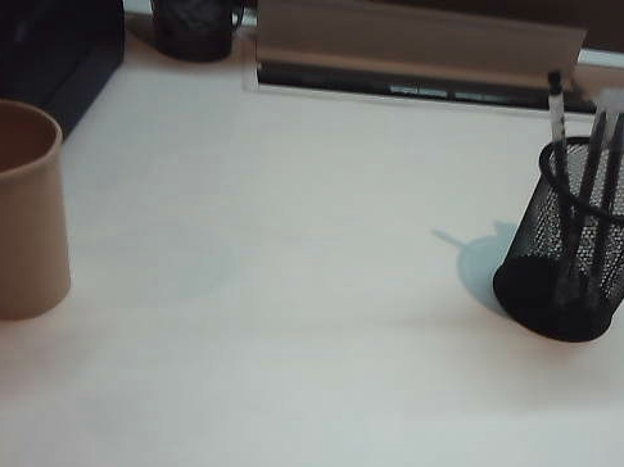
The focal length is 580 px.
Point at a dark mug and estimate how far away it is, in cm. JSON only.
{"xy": [193, 28], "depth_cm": 54.8}
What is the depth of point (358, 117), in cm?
54.6
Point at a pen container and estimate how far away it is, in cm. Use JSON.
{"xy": [582, 246], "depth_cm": 33.2}
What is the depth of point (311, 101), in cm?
55.2
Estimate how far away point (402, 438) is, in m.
0.304
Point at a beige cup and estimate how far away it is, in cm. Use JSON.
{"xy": [10, 262], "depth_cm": 28.7}
